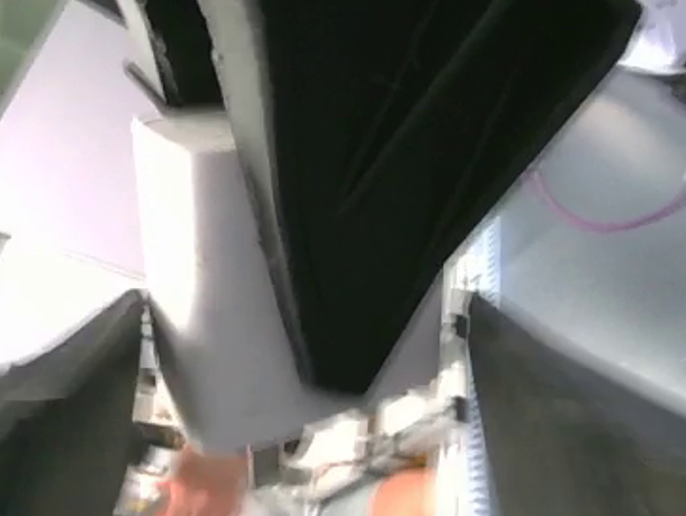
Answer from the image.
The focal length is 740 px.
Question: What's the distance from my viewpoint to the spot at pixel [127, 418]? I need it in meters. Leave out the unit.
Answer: 0.121

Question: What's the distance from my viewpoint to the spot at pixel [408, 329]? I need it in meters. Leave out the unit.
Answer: 0.134

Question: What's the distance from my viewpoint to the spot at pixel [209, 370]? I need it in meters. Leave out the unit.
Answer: 0.125

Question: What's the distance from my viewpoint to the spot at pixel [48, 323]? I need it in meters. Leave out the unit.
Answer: 3.290

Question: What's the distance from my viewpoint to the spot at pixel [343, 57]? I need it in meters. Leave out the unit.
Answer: 0.098

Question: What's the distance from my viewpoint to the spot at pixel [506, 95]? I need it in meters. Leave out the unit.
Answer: 0.111

